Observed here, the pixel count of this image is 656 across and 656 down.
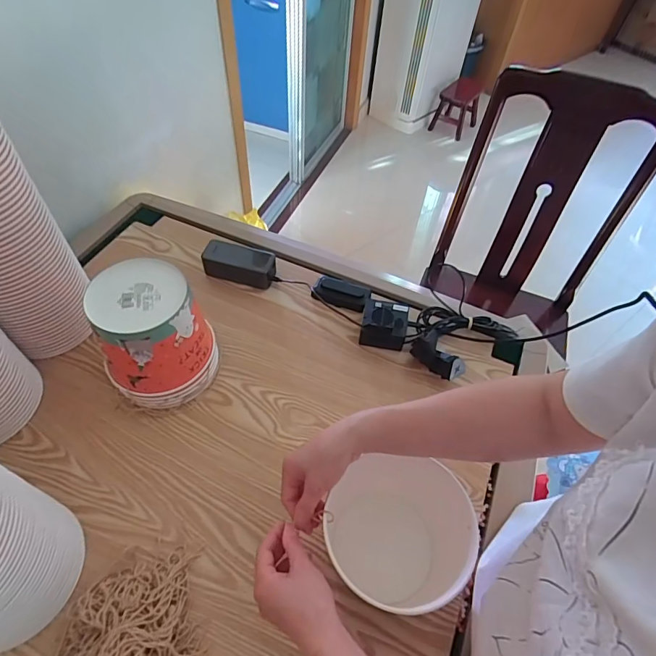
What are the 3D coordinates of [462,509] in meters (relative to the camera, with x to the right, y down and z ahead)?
(0.182, 0.246, 0.590)

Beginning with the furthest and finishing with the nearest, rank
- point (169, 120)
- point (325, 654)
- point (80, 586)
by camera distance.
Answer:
1. point (169, 120)
2. point (80, 586)
3. point (325, 654)

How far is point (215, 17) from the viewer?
3.879ft

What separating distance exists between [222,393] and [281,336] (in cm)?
14.2

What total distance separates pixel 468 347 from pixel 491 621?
44.3 cm

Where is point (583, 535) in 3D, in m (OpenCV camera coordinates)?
(0.167, 0.136, 0.286)

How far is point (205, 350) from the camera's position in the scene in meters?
0.657

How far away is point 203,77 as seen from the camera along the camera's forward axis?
1.296 meters

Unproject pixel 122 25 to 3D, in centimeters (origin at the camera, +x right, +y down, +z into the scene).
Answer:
(-52.2, -76.9, 110.9)

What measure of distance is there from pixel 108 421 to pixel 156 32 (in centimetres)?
104.6

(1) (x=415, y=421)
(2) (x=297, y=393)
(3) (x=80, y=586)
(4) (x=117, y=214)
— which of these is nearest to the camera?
(1) (x=415, y=421)

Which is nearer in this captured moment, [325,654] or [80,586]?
[325,654]

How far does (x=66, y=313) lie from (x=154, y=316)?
232mm

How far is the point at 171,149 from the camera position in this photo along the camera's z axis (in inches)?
57.16

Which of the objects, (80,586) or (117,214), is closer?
(80,586)

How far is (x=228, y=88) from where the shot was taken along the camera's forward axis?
4.604 ft

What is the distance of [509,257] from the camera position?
1.291m

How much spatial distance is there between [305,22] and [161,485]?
211.1 cm

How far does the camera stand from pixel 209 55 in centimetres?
125.1

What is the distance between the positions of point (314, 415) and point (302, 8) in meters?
2.049

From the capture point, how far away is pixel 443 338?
77.4cm

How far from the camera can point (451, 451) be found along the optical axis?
1.450ft

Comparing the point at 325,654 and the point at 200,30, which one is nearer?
the point at 325,654
